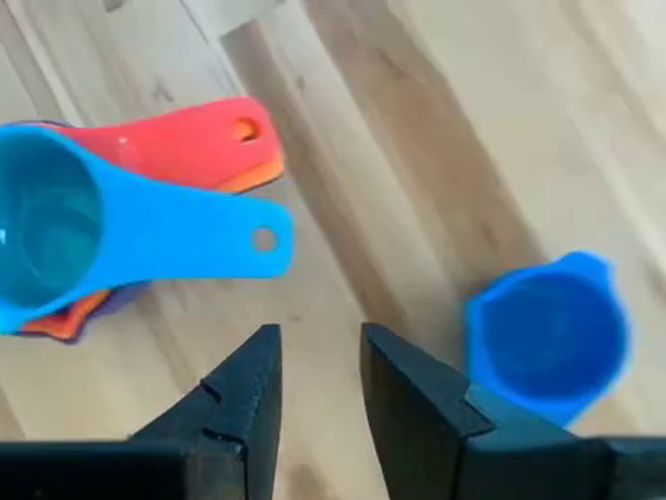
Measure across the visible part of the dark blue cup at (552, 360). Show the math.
Actual size: about 6.7 cm
Opposite edges: (524, 269), (572, 421)
Size in pixels = sqrt((572 - 524)^2 + (421 - 269)^2) = 159 px
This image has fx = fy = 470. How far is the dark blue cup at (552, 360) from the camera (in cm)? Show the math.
Depth = focal length * actual size / size in pixels = 470 * 6.7 / 159 = 19.8 cm
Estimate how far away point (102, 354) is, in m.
0.237
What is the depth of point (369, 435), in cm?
22.7
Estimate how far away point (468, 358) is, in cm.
19.9
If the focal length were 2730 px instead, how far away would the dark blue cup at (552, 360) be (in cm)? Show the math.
Depth = focal length * actual size / size in pixels = 2730 * 6.7 / 159 = 115.0 cm
